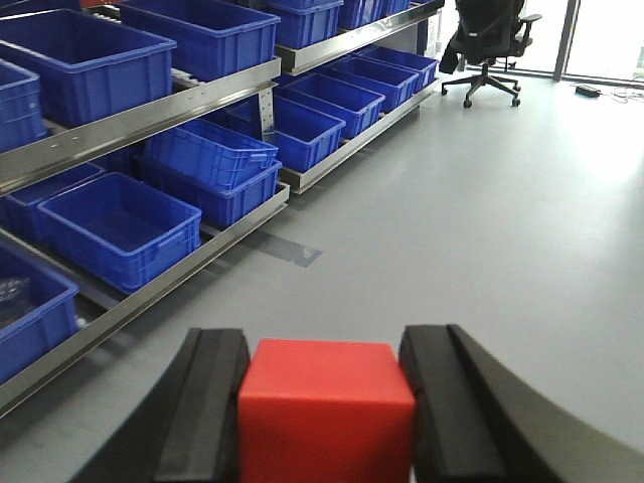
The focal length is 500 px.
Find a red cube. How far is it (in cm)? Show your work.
Position in the image: (328, 407)
Edge pixels: (238, 411), (414, 411)
Size in pixels = 414 - 238 = 176 px
Actual size ≈ 3.3 cm
Depth = focal length × actual size / size in pixels = 500 × 3.3 / 176 = 9.4 cm
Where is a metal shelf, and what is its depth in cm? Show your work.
Position in the image: (150, 118)
Edge pixels: (132, 108), (144, 138)
Size in pixels = √((144 - 132)² + (138 - 108)²) = 32 px
Actual size ≈ 8.9 cm
Depth = focal length × actual size / size in pixels = 500 × 8.9 / 32 = 139.1 cm
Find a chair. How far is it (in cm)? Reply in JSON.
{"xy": [488, 41], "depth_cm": 352.9}
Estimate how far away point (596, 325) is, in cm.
163.6
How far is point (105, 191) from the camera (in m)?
1.814
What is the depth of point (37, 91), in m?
1.122
